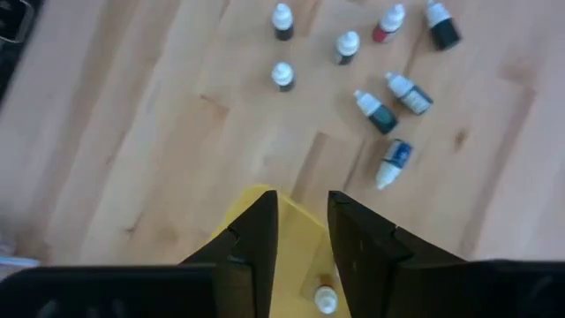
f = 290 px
Where's the tiny whitish food coloring vial near 410,95 relative to you, gripper frame, all three ways? Answer in a sentence.
Answer:
Go 10.6 cm to the right, 1.6 cm up and 16.4 cm forward.
Where's the cap near 348,41 relative to you, gripper frame, all three ways? Answer in a sentence.
Answer:
Go 4.6 cm to the right, 6.2 cm up and 16.3 cm forward.
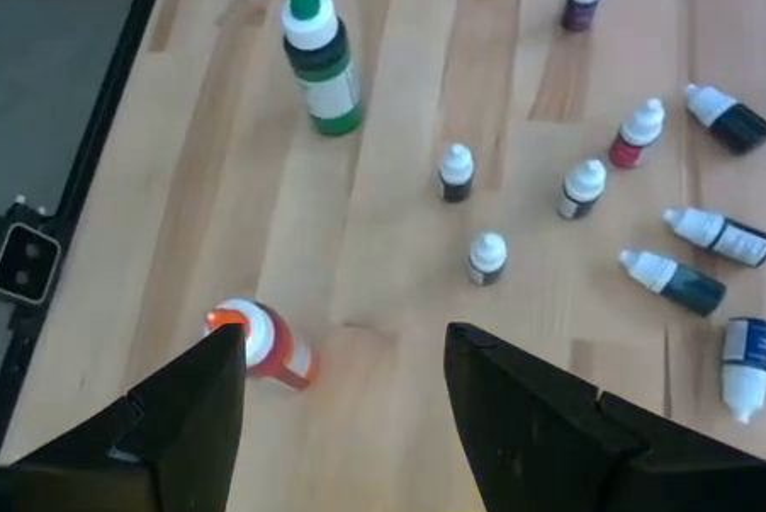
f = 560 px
Where's the orange-capped food coloring bottle near 282,361 relative to you, gripper frame, all three ways? Answer in a sentence.
Answer:
Go 2.1 cm to the left, 7.6 cm down and 12.3 cm forward.
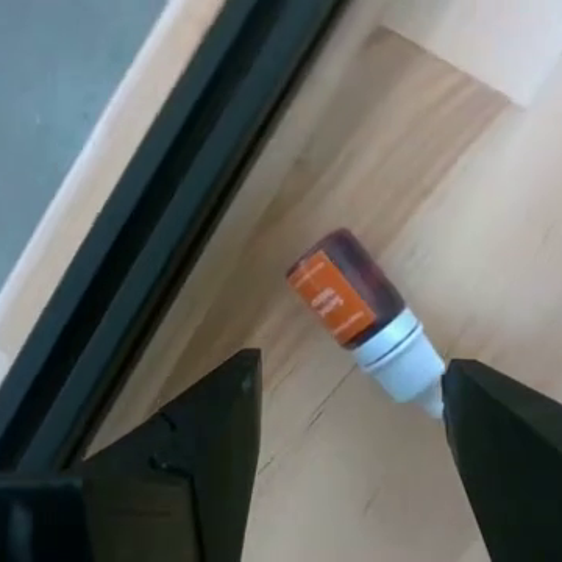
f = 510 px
Where's the small bottle near 336,278 relative to you, gripper frame, all three ways? Answer in a sentence.
Answer:
Go 0.5 cm to the left, 1.9 cm up and 0.8 cm forward.
